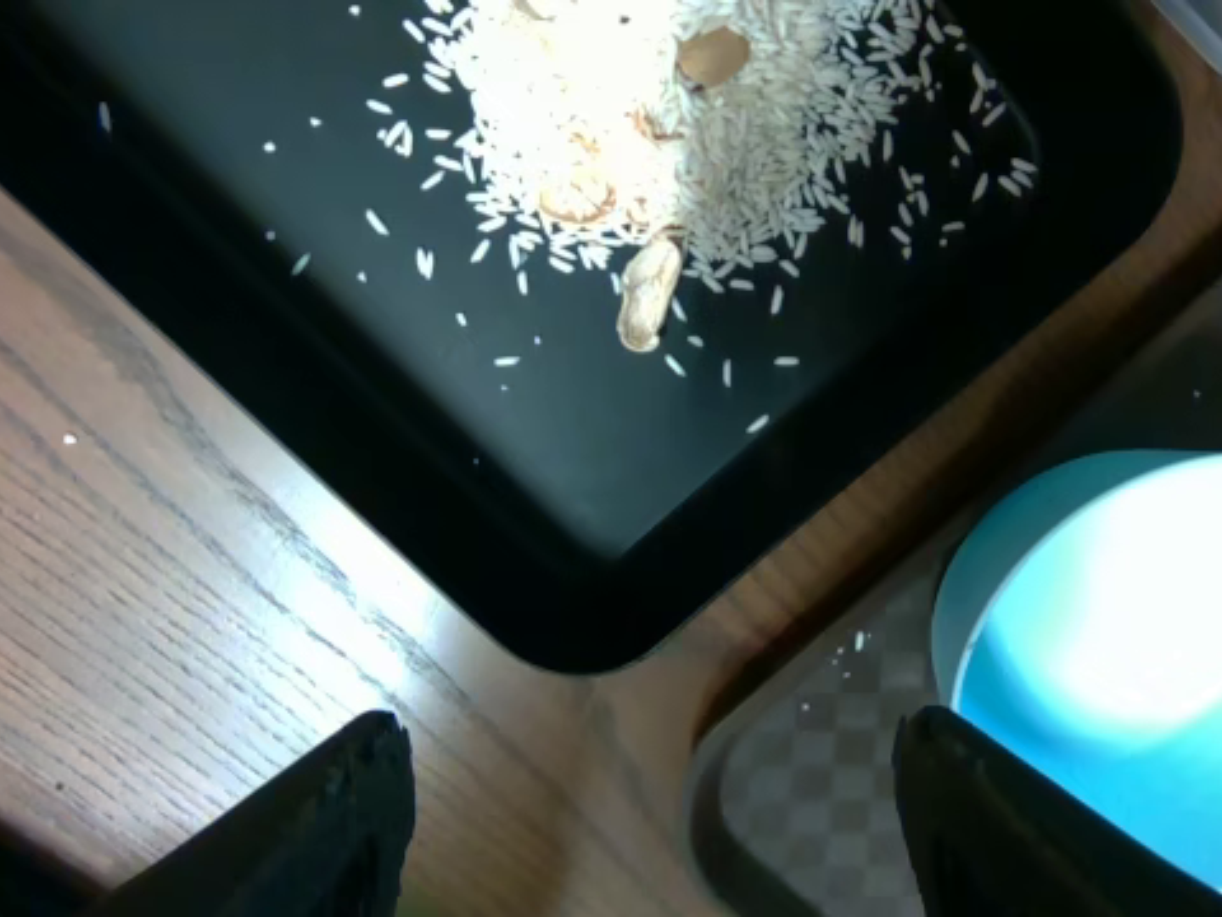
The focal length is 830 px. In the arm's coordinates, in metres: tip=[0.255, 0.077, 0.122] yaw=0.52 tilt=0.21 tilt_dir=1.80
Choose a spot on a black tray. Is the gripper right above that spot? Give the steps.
Black tray: at (576, 495)
Where the gripper would land: (615, 463)
Error right in the picture ≈ -0.011 m
Error up in the picture ≈ -0.009 m
Picture right, in the arm's axes = (cos(yaw), sin(yaw)) = (cos(0.52), sin(0.52)) = (0.868, 0.497)
Picture up, in the arm's axes = (-sin(yaw), cos(yaw)) = (-0.497, 0.868)
Move = error right × picture right + error up × picture up = -0.011 × (0.868, 0.497) + (-0.009) × (-0.497, 0.868) = (-0.005, -0.013) m
Goal = tip + move = (0.255, 0.077) + (-0.005, -0.013) = (0.250, 0.064) m
Length of the move = √((-0.005)² + (-0.013)²) = 0.014 m
Lined up (within 0.02 m)? 0.014 < 0.02, so yes
